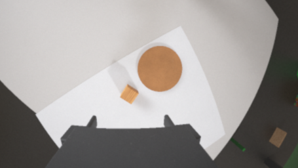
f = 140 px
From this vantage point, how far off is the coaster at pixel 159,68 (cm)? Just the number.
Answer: 30.4
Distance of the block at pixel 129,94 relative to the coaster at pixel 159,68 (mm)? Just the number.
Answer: 88
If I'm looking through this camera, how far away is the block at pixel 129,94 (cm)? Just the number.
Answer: 28.1
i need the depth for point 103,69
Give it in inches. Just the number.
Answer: 11.5
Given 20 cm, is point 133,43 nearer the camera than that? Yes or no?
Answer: No
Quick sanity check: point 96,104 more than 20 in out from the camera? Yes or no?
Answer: No
